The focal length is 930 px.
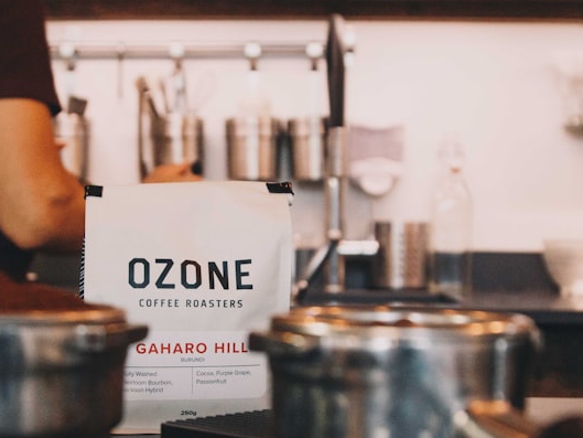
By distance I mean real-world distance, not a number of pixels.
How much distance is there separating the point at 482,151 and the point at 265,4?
29.1 inches

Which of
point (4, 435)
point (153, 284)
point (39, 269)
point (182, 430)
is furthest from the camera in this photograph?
point (39, 269)

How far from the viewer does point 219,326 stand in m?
0.82

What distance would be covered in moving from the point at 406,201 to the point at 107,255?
1.93 metres

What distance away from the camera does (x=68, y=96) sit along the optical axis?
2568mm

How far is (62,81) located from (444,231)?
3.78ft

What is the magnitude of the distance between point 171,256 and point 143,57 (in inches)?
74.6

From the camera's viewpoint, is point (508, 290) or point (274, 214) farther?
point (508, 290)

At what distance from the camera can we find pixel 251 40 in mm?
2648

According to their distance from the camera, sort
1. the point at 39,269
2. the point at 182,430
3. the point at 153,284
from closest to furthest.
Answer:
the point at 182,430
the point at 153,284
the point at 39,269

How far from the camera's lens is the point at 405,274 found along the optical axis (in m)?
2.50

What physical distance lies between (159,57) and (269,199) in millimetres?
1866

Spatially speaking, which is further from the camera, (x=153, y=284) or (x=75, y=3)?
(x=75, y=3)

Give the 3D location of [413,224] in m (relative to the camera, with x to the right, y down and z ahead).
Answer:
(0.32, 0.01, 2.50)

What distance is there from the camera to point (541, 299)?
7.60ft

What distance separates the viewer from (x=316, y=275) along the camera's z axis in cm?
240

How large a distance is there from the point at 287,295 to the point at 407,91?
1.93 m

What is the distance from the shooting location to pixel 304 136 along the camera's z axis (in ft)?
8.08

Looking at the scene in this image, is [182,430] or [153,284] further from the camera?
[153,284]

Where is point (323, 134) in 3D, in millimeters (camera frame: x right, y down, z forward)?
(83, -224, 2478)

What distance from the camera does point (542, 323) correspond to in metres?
2.00

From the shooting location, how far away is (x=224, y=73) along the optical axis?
2.65m

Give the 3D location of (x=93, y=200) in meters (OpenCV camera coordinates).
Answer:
(-0.18, -0.02, 0.82)
